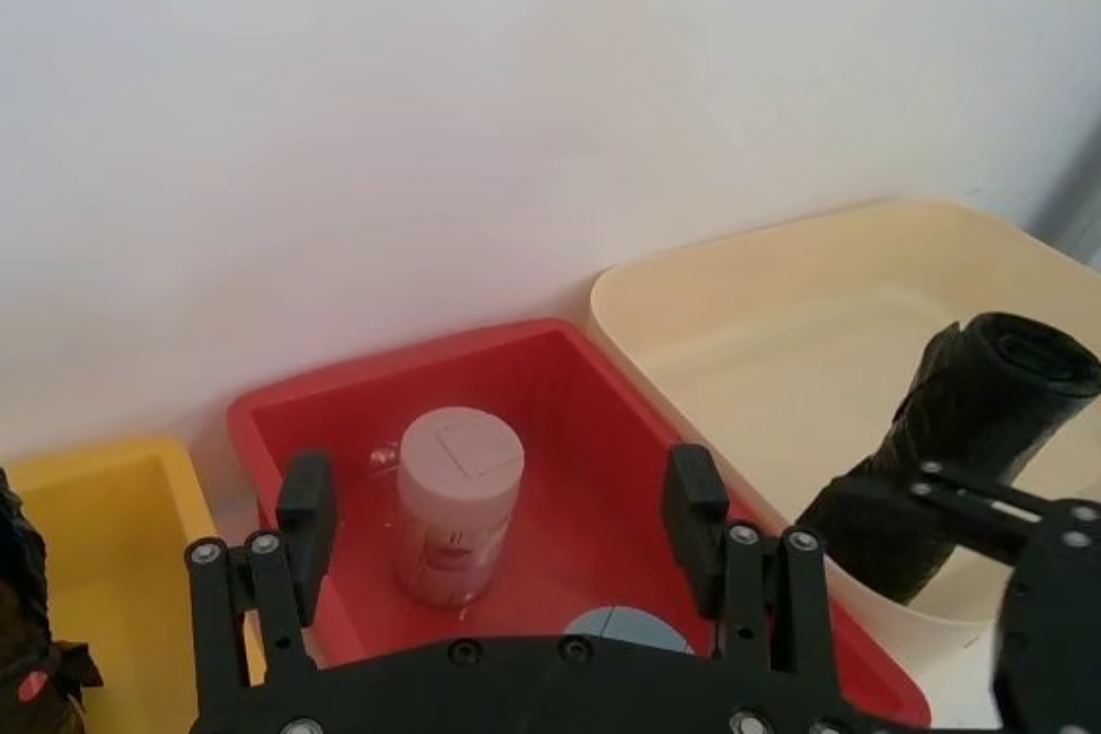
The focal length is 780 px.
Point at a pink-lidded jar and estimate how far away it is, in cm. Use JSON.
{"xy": [460, 504], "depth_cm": 29.5}
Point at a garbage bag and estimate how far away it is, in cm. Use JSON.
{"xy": [1008, 376], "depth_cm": 25.9}
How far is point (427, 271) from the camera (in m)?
0.36
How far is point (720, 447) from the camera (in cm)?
44.7
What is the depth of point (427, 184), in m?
0.33
